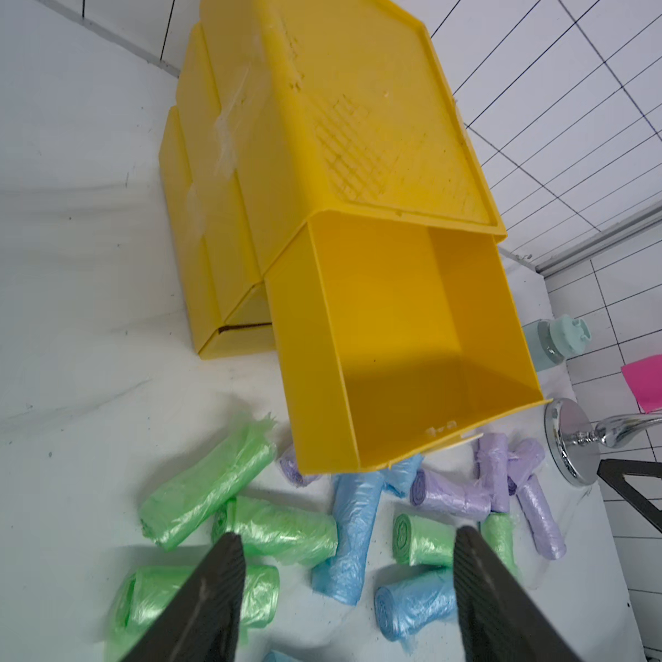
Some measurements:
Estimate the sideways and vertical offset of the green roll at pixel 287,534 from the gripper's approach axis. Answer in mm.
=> 42 mm to the left, 190 mm down
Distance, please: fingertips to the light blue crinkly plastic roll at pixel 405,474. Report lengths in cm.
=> 32.7 cm
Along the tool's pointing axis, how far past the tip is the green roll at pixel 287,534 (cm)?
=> 14.1 cm
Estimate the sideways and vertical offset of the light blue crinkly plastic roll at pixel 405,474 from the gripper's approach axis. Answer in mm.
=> 72 mm to the right, 221 mm down
